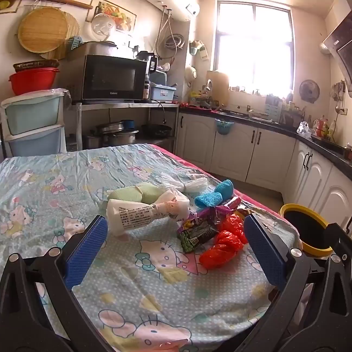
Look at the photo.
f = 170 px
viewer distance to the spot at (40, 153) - 61.5 cm
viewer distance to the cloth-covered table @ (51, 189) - 38.4 cm
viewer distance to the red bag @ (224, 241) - 25.3 cm
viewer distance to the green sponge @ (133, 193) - 37.8 cm
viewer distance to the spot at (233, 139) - 157.3 cm
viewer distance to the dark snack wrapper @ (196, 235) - 29.4 cm
